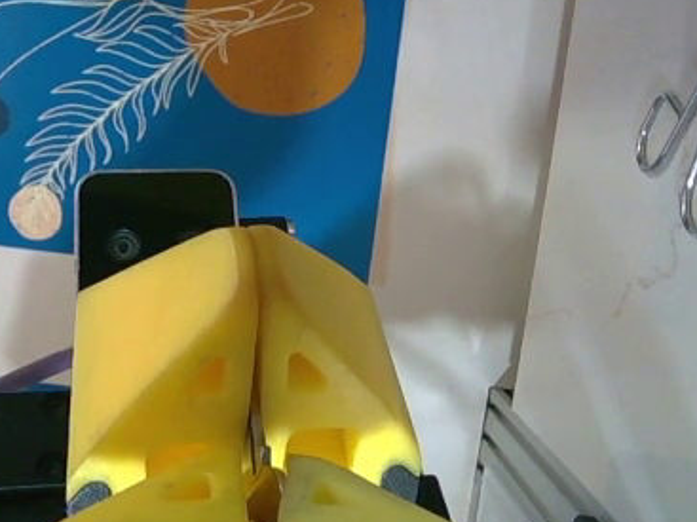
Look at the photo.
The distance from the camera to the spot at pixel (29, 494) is 5.8 inches.
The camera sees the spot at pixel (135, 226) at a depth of 7.5 inches.
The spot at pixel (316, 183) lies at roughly 26.4 inches from the camera.
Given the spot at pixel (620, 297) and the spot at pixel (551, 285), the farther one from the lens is the spot at pixel (551, 285).
